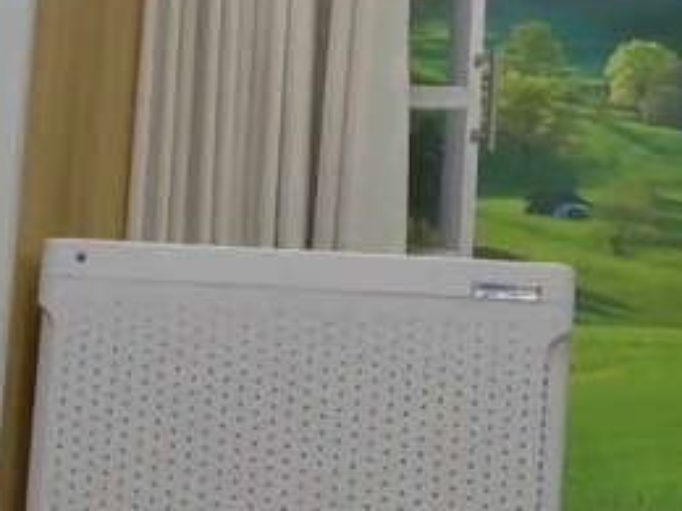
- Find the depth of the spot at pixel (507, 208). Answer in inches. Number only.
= 60.9
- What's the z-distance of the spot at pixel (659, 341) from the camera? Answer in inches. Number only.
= 58.5
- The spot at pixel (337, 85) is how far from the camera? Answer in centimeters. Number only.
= 147.3
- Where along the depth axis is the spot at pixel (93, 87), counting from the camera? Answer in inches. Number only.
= 52.0
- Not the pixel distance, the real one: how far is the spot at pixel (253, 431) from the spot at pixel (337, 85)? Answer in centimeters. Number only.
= 60.1
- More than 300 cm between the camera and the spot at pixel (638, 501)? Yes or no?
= no
